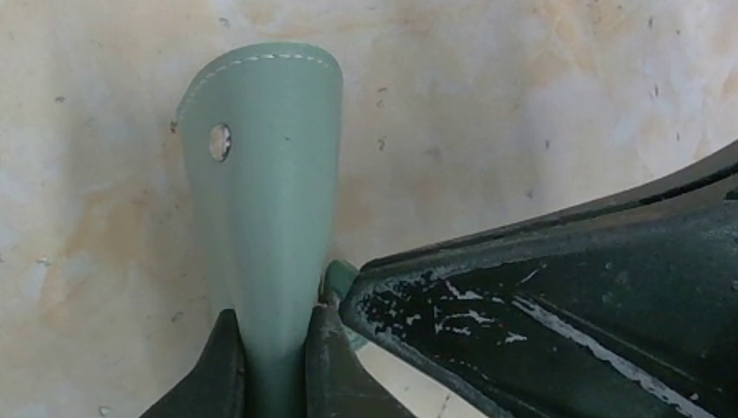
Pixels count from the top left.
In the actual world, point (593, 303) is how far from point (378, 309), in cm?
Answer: It's about 4.3 cm.
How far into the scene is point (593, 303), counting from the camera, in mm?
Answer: Roughly 143 mm.
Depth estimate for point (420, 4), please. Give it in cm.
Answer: About 21.8 cm.
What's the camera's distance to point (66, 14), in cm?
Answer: It's roughly 16.8 cm from the lens.
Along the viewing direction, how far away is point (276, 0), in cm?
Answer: The depth is 19.5 cm.
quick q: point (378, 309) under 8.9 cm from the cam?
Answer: no
